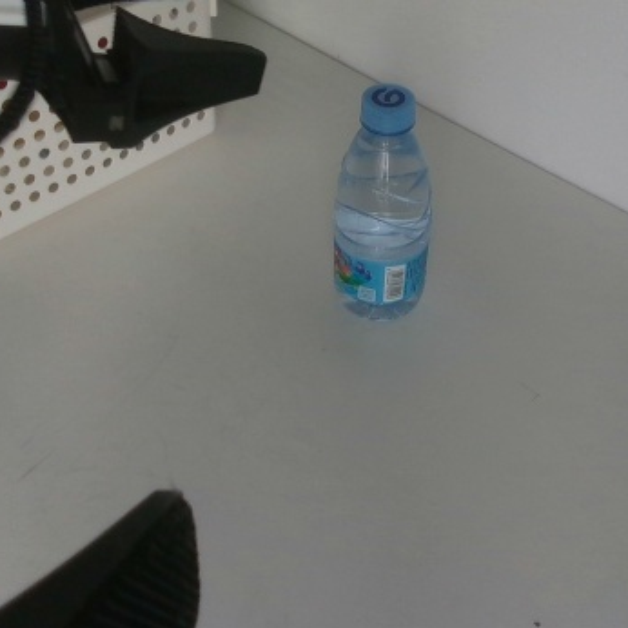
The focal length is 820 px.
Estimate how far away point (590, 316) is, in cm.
60.2
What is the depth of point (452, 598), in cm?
44.9
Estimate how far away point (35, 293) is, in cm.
58.1
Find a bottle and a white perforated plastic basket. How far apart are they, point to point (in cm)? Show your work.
Bottle: at (385, 182), depth ≈ 49.8 cm
White perforated plastic basket: at (49, 169), depth ≈ 60.1 cm
Offset in the image plane ≈ 24.5 cm
Depth offset = 60.1 − 49.8 = 10.3 cm
Total distance = √(offset in the image plane² + depth offset²) = √(24.5² + 10.3²) = 26.6 cm
